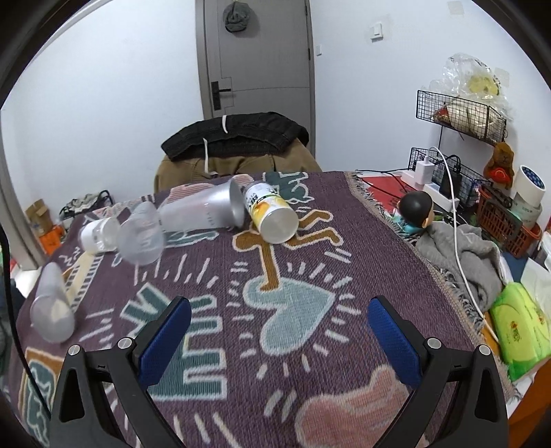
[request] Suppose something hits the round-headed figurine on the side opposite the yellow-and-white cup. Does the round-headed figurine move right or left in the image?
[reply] Left
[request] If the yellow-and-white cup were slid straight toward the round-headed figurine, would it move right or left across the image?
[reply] Right
